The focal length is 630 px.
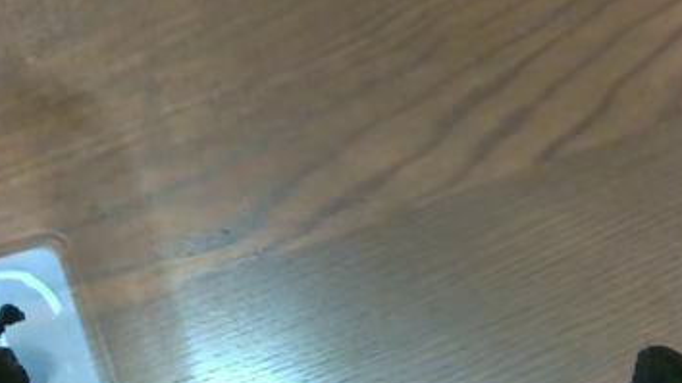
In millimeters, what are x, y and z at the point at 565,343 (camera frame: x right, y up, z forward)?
(117, -79, 332)

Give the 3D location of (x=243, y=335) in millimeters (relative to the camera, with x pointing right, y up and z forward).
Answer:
(-51, -75, 326)

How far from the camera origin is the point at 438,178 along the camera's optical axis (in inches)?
12.60

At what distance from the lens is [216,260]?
321 mm

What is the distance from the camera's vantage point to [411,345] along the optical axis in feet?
1.081

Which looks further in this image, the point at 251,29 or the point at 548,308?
the point at 548,308

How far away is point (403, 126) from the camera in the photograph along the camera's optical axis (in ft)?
1.038

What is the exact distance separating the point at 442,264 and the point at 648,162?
11.8 cm

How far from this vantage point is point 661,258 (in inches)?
12.93

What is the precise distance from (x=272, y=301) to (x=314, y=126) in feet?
0.305

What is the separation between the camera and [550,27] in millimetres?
313

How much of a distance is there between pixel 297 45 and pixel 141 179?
104mm

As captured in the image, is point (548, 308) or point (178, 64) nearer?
point (178, 64)

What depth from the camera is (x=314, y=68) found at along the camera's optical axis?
0.312 meters

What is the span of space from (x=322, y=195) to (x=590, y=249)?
0.141 m

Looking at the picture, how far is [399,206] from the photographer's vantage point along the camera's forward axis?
321mm

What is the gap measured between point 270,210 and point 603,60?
0.607 feet

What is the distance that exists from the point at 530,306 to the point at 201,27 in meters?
0.221

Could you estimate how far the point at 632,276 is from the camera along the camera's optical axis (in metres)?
0.329

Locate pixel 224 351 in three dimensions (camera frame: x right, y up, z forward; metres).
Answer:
(-0.061, -0.083, 0.327)
